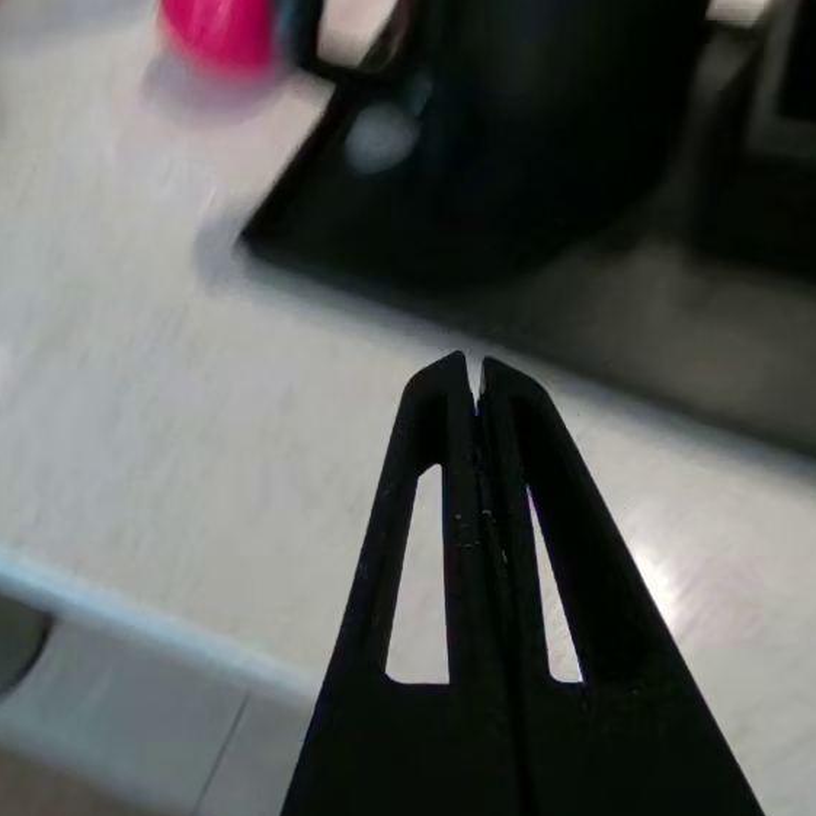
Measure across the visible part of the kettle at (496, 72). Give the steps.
Actual size ~ 16.2 cm
Edge pixels: (310, 72), (693, 72)
Size in pixels = 693 - 310 = 383 px
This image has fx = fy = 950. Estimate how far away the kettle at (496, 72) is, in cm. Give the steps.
Distance from the camera = focal length * actual size / size in pixels = 950 * 16.2 / 383 = 40.2 cm
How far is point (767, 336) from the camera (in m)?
0.40
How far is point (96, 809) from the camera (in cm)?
122.3
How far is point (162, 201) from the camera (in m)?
0.44
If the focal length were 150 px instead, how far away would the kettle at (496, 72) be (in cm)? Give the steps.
Distance from the camera = focal length * actual size / size in pixels = 150 * 16.2 / 383 = 6.3 cm
